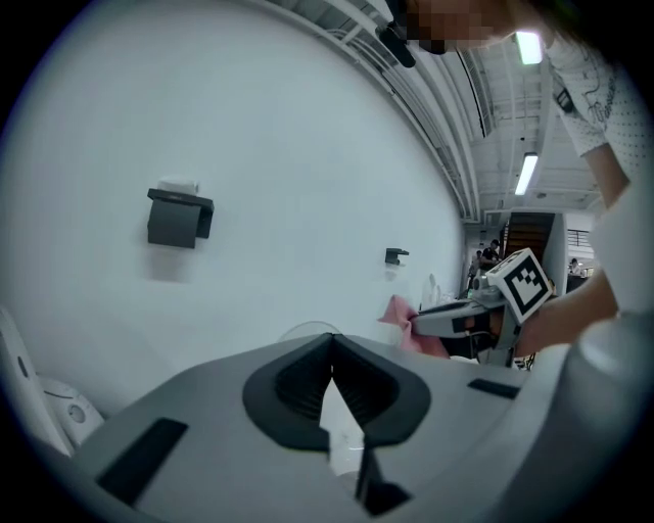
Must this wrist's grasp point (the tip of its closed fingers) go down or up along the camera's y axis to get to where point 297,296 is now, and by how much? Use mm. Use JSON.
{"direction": "down", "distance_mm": 97}

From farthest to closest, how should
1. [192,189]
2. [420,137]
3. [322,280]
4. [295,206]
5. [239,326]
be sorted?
[420,137] > [322,280] > [295,206] > [239,326] > [192,189]

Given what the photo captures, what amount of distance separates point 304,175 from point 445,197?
2476 millimetres

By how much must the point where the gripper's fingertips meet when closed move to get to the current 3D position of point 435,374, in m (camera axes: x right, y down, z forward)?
(0.042, 0.000, -0.057)

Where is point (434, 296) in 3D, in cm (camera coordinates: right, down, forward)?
(77.3, 26.8, 98.0)

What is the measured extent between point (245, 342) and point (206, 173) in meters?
0.600

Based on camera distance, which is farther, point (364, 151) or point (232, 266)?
point (364, 151)

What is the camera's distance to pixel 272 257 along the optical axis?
541mm

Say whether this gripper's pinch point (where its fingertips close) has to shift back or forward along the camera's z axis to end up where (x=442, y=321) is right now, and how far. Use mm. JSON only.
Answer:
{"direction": "forward", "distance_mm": 48}

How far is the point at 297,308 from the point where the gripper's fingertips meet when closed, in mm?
546

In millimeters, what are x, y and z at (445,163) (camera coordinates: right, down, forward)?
(1772, -1470, 1794)

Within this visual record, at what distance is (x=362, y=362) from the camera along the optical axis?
0.074 metres

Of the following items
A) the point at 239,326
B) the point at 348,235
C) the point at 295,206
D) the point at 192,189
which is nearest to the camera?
the point at 192,189

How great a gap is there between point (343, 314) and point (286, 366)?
76.1 cm

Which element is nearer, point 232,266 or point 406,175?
point 232,266

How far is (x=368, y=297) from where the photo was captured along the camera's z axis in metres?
0.904

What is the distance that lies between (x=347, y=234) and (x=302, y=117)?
602mm

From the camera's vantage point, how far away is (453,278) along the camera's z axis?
2622 millimetres

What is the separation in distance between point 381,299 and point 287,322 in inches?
26.24

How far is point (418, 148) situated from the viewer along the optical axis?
1350 mm

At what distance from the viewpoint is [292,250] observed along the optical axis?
58.9 centimetres

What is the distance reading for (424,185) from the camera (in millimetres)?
1417

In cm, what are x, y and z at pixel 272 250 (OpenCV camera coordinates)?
(-20.4, -3.4, 54.0)

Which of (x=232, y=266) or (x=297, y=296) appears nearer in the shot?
(x=232, y=266)

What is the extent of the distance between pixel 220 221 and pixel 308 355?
1.684ft

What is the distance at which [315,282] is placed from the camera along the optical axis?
663 mm

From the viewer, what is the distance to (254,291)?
0.508 meters
